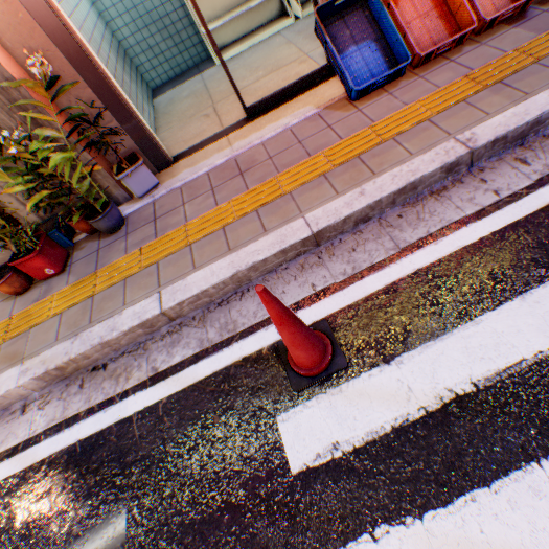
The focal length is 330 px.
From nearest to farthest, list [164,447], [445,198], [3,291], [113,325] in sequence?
1. [164,447]
2. [445,198]
3. [113,325]
4. [3,291]

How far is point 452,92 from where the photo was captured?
2.95 metres

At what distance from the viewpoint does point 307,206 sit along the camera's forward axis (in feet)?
9.28

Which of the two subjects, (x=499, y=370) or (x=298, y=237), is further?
(x=298, y=237)

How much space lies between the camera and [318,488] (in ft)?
5.94

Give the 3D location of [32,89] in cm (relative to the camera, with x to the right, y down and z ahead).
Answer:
(-207, -160, 303)

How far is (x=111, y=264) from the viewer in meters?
3.45

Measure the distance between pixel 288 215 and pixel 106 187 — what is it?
2.32 metres

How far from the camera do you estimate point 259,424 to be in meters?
2.15

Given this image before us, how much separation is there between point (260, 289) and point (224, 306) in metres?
1.23

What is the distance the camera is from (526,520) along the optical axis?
141 centimetres

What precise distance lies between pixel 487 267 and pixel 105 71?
3.89 meters

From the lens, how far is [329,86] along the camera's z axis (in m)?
3.90

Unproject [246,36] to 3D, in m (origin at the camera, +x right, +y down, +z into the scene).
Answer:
(-0.48, -4.19, 5.89)

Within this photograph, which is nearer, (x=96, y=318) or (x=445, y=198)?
(x=445, y=198)

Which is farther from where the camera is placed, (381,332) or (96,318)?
(96,318)

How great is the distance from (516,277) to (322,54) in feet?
13.0

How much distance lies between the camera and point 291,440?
2.01m

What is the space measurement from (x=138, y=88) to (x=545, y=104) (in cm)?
534

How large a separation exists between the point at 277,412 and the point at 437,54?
3744mm

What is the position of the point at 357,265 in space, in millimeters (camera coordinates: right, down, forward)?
(642, -71, 2529)

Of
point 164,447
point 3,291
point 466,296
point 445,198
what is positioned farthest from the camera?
point 3,291

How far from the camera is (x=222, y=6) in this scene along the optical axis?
18.2 ft
